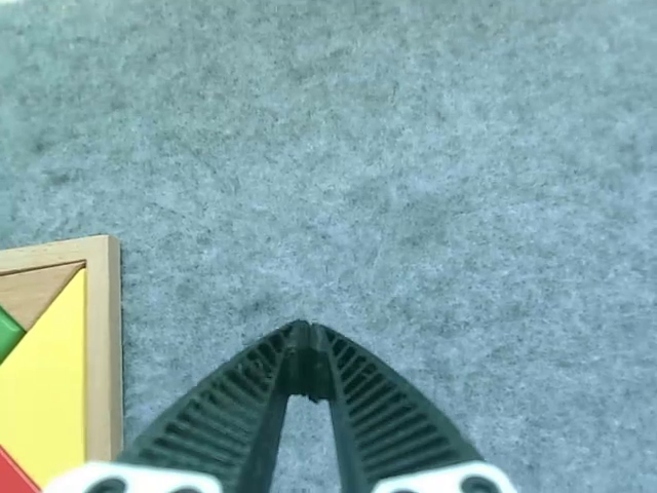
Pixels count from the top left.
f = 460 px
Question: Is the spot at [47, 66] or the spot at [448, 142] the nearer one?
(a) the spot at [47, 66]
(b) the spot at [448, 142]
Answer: (b)

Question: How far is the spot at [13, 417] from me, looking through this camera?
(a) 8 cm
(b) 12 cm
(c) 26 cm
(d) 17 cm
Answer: (d)

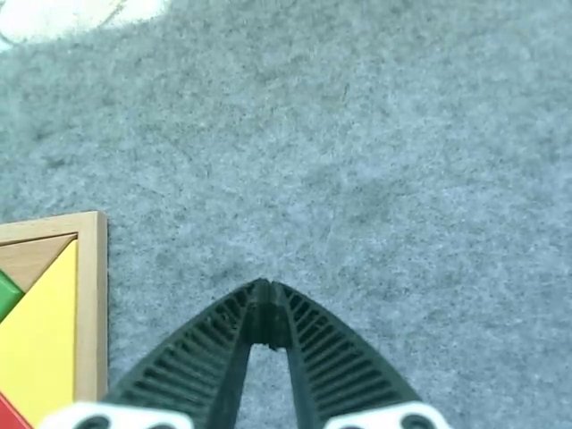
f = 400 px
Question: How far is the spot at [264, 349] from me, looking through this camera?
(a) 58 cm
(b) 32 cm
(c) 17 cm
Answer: (c)

